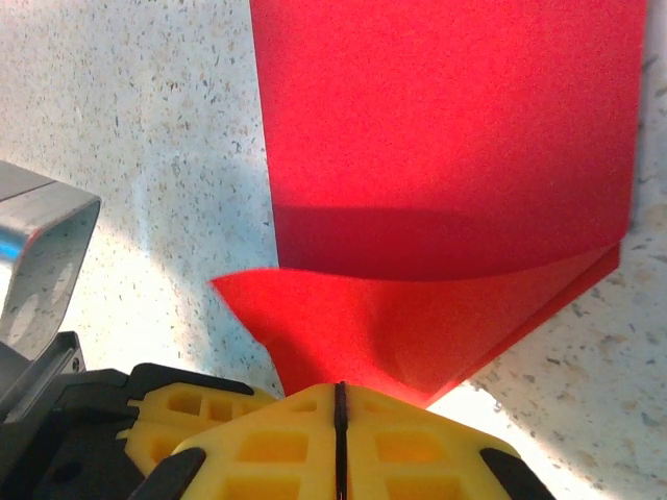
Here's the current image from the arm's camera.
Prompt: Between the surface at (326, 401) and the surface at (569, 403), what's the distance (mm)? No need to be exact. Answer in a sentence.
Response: The distance of the surface at (326, 401) from the surface at (569, 403) is about 50 mm.

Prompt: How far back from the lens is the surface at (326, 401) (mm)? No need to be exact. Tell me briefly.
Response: The scene depth at the surface at (326, 401) is 79 mm.

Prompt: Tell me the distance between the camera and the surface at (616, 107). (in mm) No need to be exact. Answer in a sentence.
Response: As far as I can tell, the surface at (616, 107) is 70 mm from the camera.

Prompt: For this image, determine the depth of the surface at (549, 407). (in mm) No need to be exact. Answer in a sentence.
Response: The distance between the lens and the surface at (549, 407) is 86 mm.

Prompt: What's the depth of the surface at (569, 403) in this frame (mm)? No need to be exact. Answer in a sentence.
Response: Along the camera's viewing axis, the surface at (569, 403) is 83 mm out.

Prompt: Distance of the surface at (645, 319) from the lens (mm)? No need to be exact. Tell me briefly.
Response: The surface at (645, 319) is at a depth of 72 mm.

